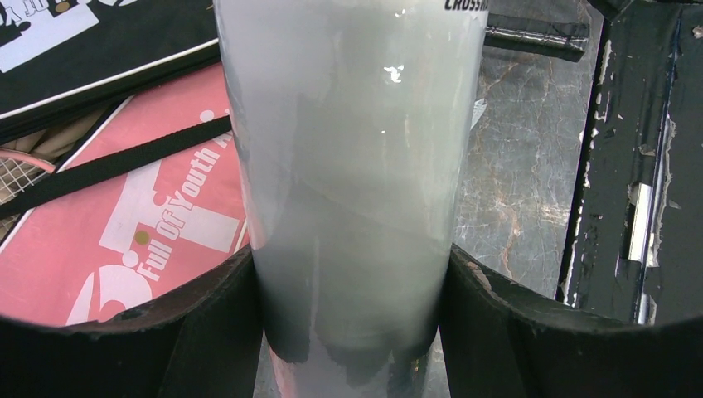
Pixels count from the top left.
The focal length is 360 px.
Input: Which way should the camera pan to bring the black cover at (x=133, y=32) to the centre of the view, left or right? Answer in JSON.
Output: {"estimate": "left"}
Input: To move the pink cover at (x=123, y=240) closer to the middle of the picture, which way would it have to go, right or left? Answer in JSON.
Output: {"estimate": "right"}
